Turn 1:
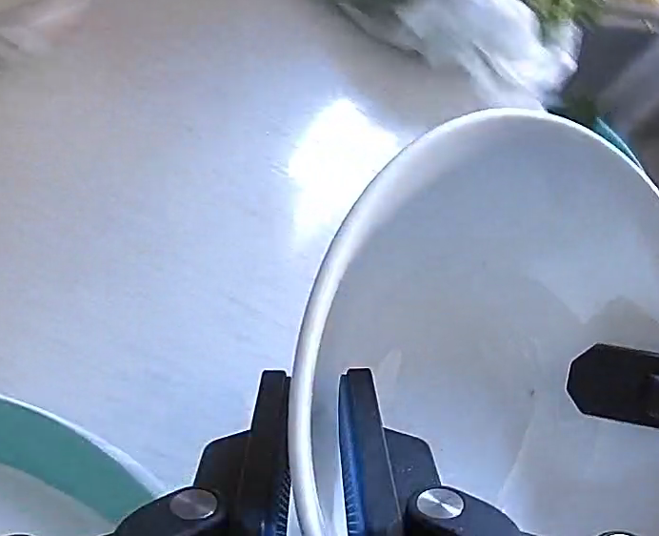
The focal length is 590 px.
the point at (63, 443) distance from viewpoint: 19 cm.
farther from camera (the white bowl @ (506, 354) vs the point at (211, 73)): The point at (211, 73).
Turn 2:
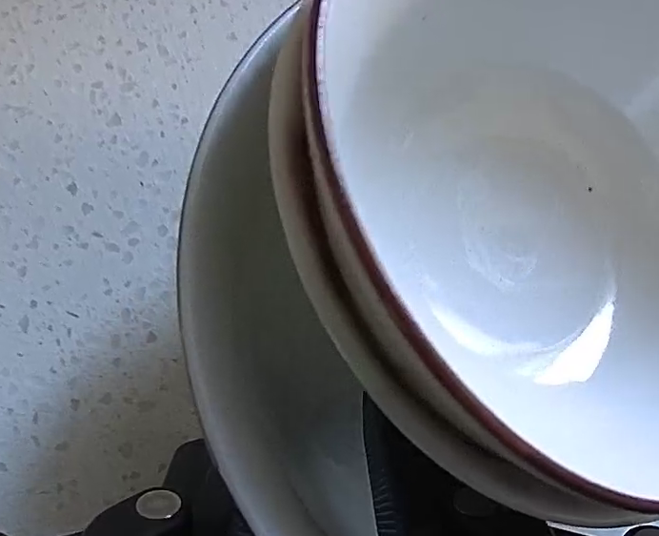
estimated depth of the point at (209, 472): 9 cm.
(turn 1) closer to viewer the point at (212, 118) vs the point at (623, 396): The point at (623, 396).
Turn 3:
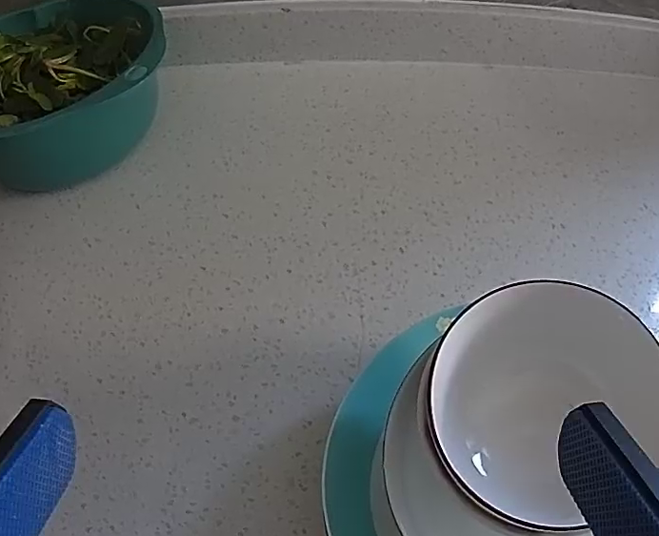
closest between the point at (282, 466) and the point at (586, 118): The point at (282, 466).
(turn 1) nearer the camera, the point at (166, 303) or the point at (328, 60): The point at (166, 303).
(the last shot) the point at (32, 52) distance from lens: 39 cm.
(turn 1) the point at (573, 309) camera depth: 14 cm.
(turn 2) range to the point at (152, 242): 17 cm.
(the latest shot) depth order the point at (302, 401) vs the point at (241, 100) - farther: The point at (241, 100).
